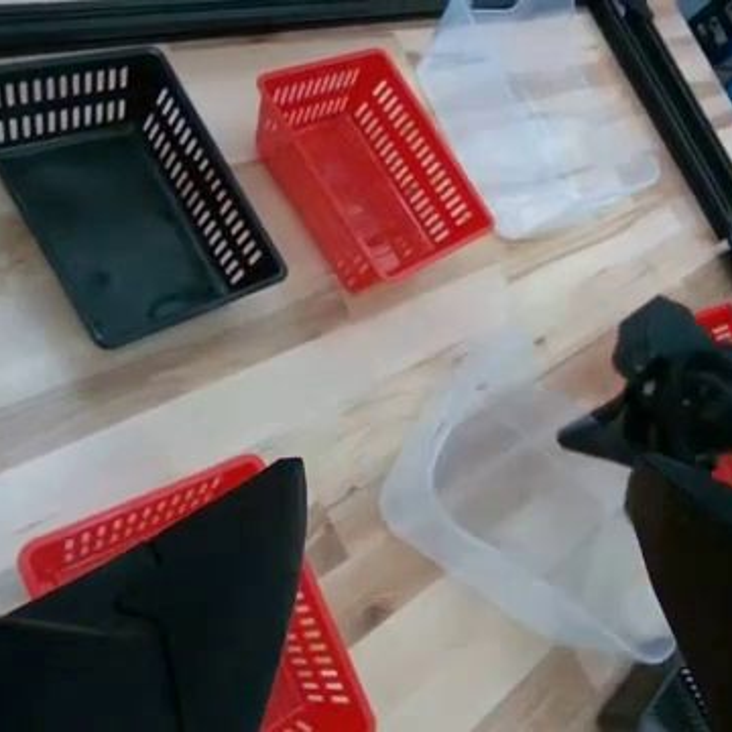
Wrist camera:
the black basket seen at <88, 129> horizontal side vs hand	Left
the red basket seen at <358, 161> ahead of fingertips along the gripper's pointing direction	42.6 centimetres
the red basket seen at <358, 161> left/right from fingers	5.0 centimetres left
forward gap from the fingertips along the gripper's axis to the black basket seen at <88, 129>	32.4 centimetres
